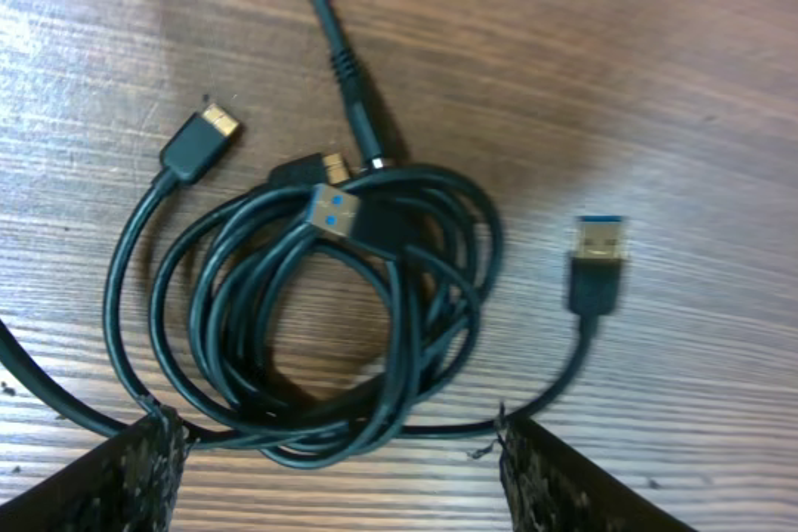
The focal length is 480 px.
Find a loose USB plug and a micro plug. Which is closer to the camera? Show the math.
Loose USB plug: pixel (597, 266), depth ≈ 20.8 cm
Micro plug: pixel (200, 144), depth ≈ 15.9 cm
Comparison: 15.9 < 20.8
Closer: micro plug
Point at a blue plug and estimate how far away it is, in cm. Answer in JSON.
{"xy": [336, 210], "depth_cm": 13.8}
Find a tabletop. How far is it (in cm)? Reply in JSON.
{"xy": [704, 102], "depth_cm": 19.7}
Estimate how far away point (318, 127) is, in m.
0.174
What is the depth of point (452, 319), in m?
0.187
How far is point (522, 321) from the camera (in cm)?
21.1
